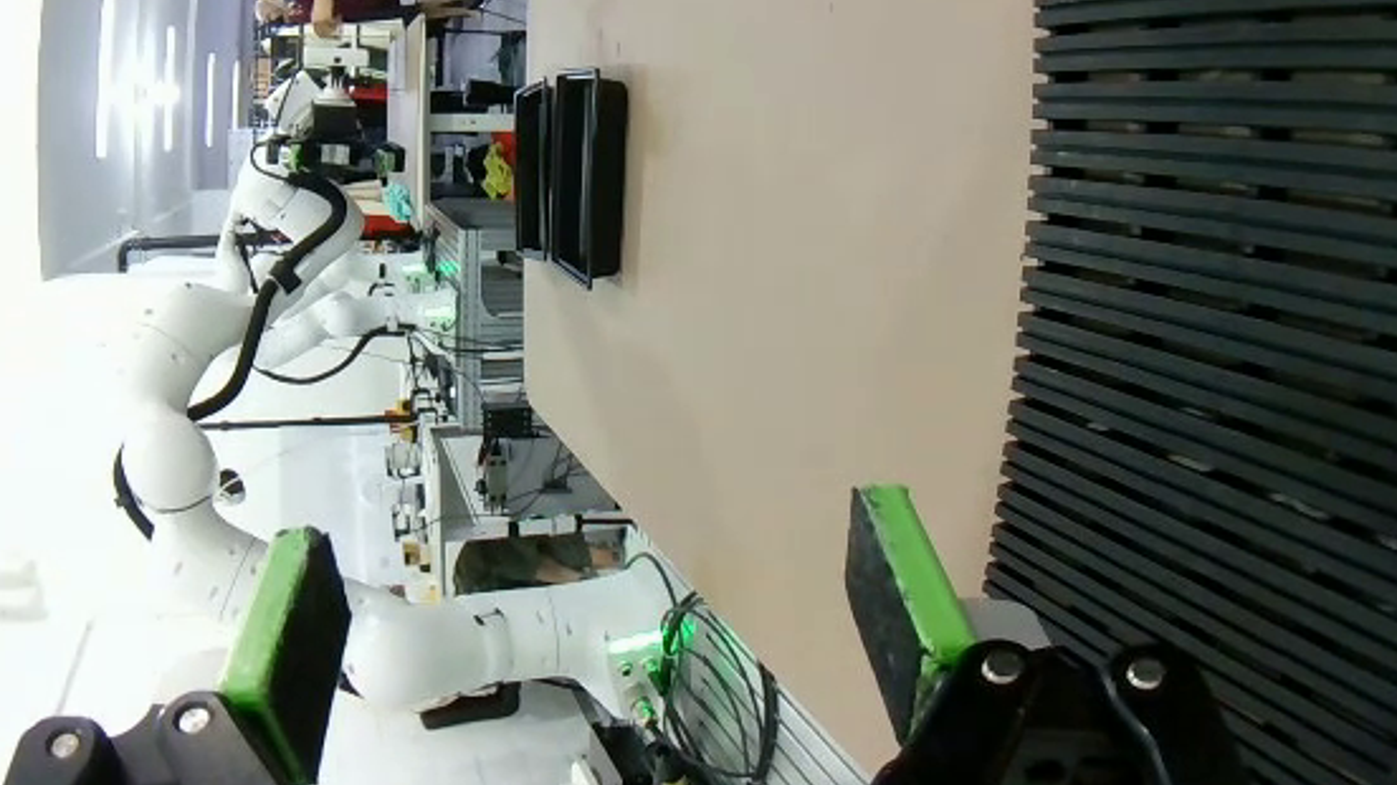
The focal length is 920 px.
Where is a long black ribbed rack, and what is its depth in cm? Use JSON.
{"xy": [1221, 492], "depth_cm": 22.0}
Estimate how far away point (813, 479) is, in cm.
48.6
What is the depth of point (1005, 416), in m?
0.339
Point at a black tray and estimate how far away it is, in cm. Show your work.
Location: (590, 102)
Endpoints: (583, 284), (590, 69)
Span in the image = sqrt((590 - 583)**2 + (284 - 69)**2) = 215 px
True span ~ 19.5 cm
Distance = focal length * true span / span in the image = 920 * 19.5 / 215 = 83.4 cm
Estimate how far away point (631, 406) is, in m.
0.772
